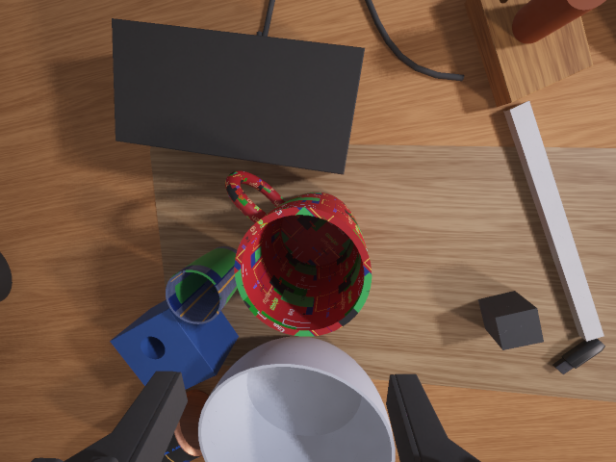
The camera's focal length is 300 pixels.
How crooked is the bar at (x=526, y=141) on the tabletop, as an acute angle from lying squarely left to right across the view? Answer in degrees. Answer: 64
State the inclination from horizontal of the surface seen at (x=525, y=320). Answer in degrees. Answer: 0
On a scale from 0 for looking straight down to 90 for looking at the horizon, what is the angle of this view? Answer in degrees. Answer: 16
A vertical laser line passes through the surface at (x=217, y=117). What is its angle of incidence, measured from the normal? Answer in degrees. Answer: 0
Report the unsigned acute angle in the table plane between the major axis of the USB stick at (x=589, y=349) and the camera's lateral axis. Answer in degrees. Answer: 49
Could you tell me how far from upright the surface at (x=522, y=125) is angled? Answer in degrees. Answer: 90
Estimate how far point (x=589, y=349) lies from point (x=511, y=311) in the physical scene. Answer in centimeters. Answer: 10
